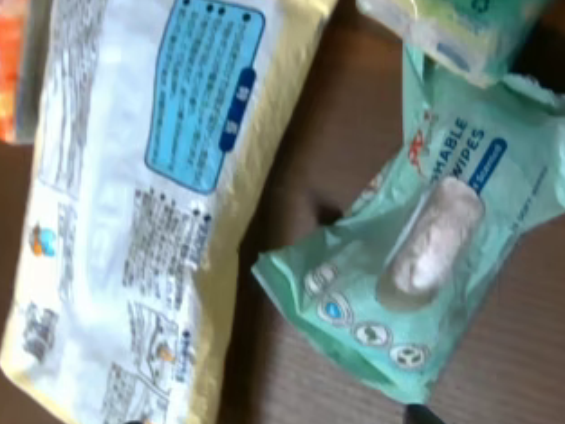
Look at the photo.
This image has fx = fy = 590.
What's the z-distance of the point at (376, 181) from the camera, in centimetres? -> 21.4 cm
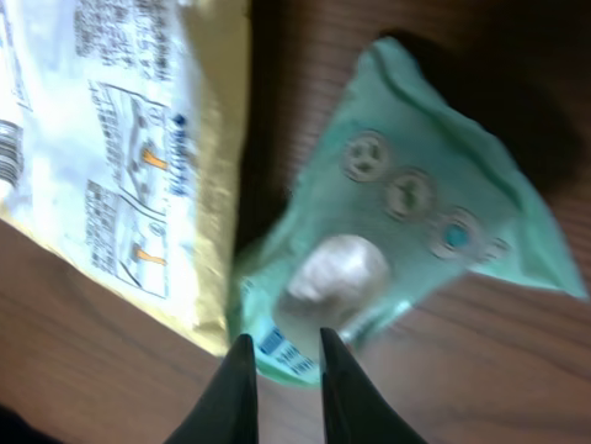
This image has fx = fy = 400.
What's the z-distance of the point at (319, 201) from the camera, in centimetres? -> 11.1 cm
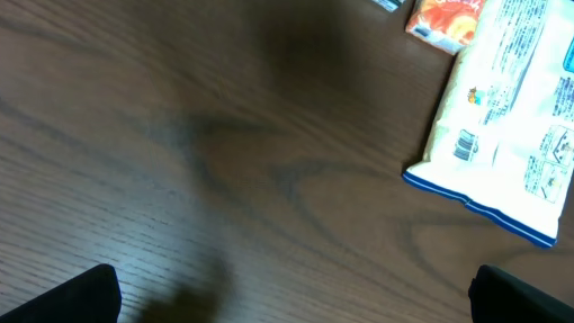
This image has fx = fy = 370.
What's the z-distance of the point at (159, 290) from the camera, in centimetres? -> 27.0 cm
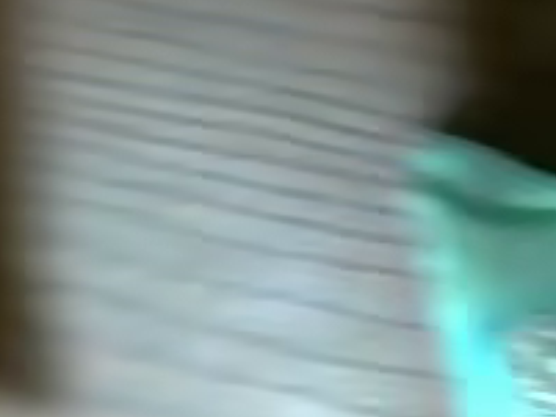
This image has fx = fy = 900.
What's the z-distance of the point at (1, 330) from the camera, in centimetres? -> 15.8 cm
